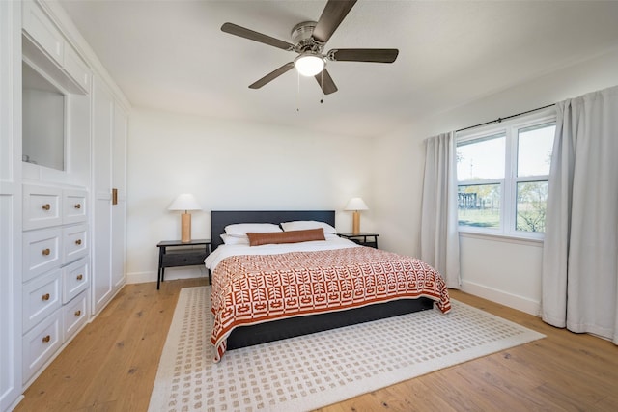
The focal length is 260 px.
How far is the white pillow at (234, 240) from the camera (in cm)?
354.9
